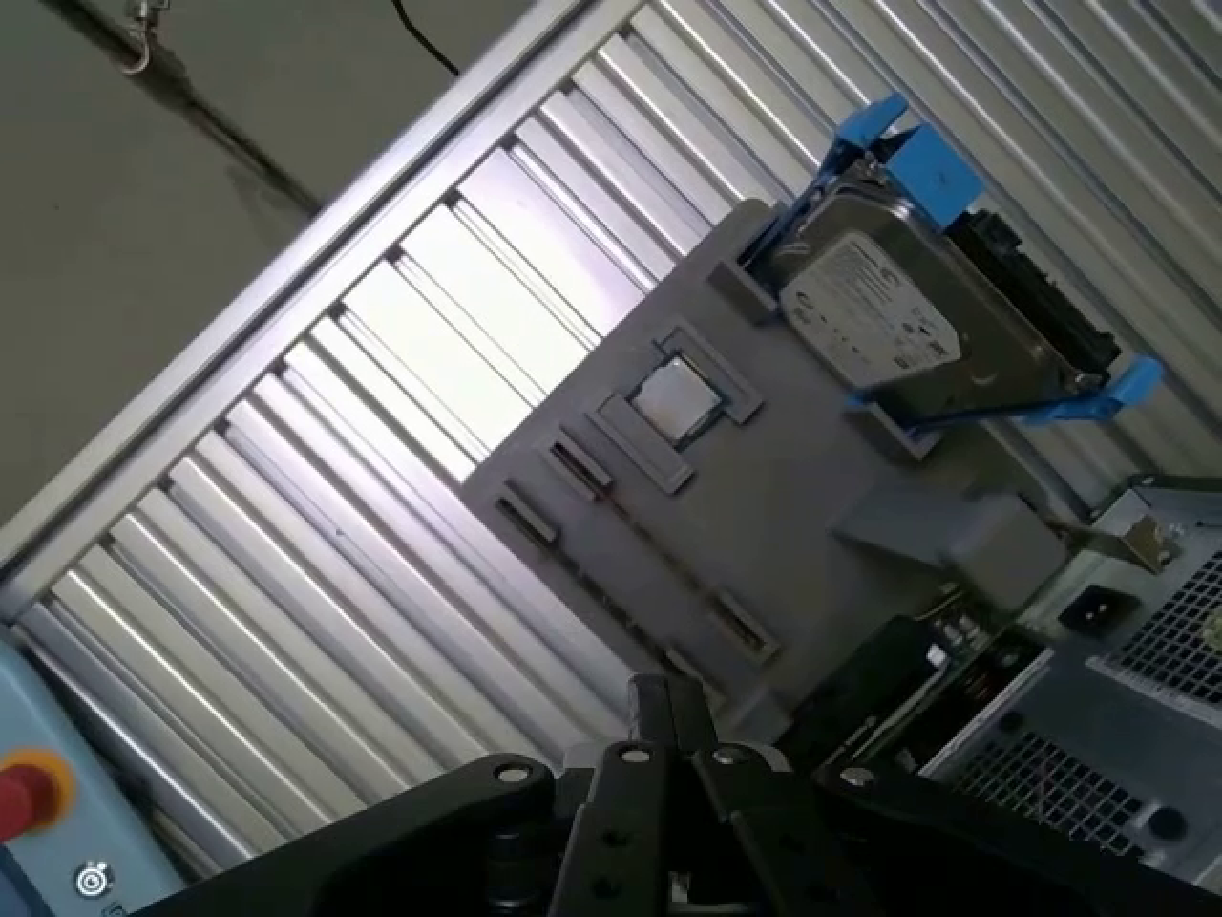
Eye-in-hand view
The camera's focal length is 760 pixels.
> To shift a zoomed-in viewing window from the small square chip at (x=669, y=400) over to the ram at (x=930, y=660), would the window move right or left?
right
> If the photo were cut vertically halfway between the small square chip at (x=669, y=400) and the ram at (x=930, y=660), would the ram at (x=930, y=660) be on the left or right piece?
right
